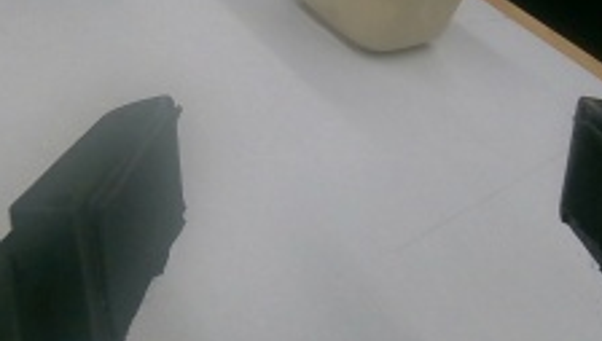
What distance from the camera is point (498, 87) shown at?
1.147 feet

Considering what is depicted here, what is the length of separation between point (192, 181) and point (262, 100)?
0.065m

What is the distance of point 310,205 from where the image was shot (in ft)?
0.724

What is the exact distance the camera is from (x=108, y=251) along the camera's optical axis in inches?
2.87

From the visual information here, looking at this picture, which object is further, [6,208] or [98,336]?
[6,208]

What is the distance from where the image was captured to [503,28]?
1.417 ft

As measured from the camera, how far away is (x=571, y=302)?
0.744 feet

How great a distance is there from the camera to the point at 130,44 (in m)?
0.261

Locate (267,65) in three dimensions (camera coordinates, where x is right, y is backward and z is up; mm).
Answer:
(-16, -285, 52)

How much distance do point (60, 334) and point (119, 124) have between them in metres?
0.031

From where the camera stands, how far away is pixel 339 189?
0.233 metres

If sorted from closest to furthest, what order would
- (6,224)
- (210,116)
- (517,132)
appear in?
(6,224)
(210,116)
(517,132)

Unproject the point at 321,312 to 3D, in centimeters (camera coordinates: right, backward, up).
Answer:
(0.7, -18.7, -4.4)

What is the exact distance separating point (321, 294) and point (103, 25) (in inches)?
6.36

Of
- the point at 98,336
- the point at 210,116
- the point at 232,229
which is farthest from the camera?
the point at 210,116

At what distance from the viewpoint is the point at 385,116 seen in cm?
28.4

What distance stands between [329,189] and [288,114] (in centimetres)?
4.7

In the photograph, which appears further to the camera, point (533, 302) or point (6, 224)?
point (533, 302)

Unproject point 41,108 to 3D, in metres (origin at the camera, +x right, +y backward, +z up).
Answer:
(-0.094, -0.215, 0.023)

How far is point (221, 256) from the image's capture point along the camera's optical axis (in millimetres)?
191

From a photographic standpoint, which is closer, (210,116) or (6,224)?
(6,224)

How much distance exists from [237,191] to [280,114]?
5.6 centimetres

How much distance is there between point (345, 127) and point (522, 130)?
115 mm
